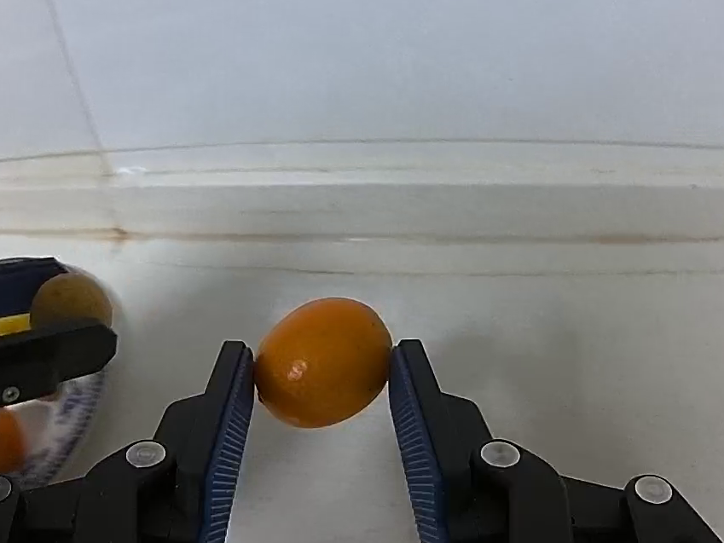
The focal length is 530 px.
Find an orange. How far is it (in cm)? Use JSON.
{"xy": [324, 360], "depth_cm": 11.5}
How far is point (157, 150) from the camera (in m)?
0.327
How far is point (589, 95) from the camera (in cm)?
25.5
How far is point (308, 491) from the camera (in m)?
0.202
